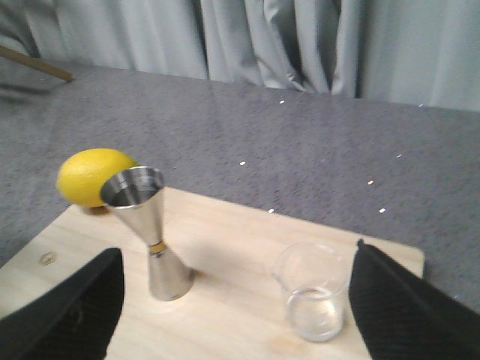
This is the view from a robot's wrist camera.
From the look of it, the cup located at (317, 300) is 263 mm from the camera.
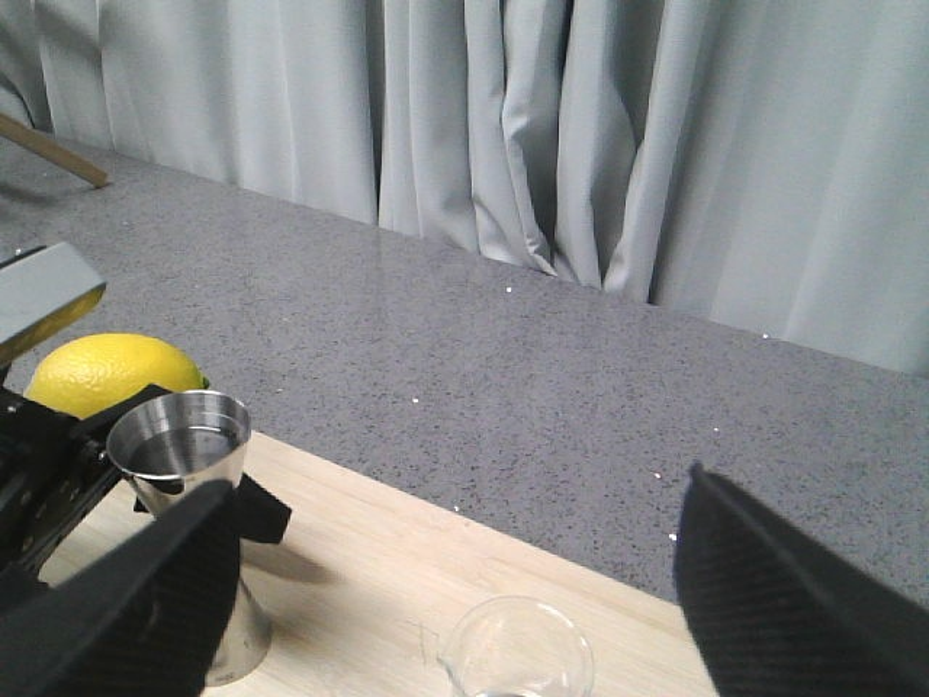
From the look of it, the jigger located at (179, 442) is 263 mm from the camera.
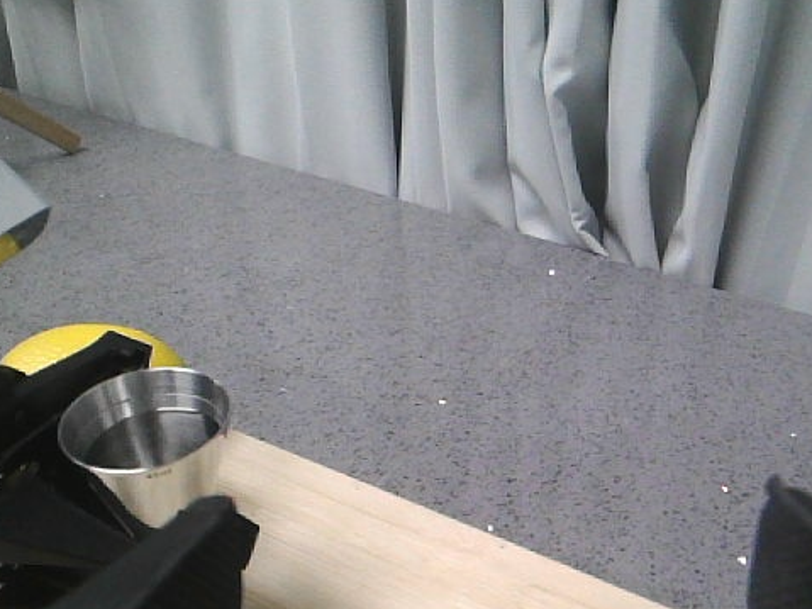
From the look of it, the jigger located at (148, 428) is 262 mm from the camera.
